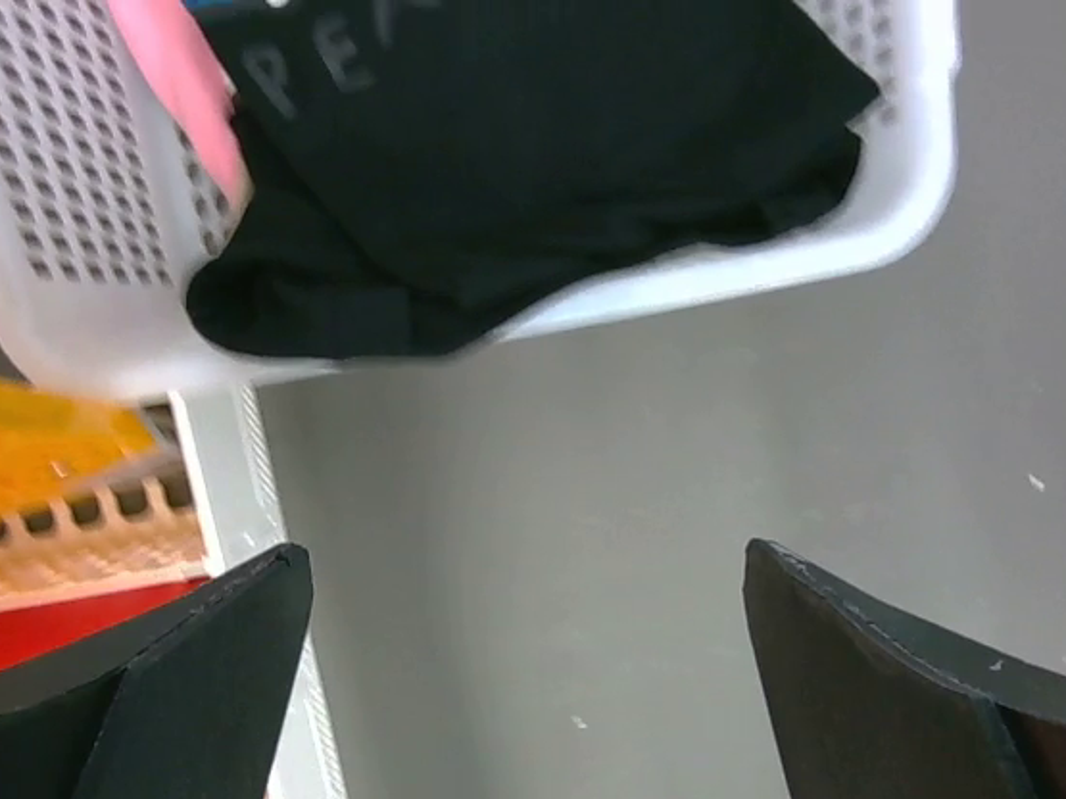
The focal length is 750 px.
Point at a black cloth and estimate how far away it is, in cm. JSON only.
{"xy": [502, 152], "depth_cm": 30.1}
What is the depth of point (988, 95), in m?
0.365
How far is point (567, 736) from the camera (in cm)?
40.9
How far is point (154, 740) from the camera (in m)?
0.089
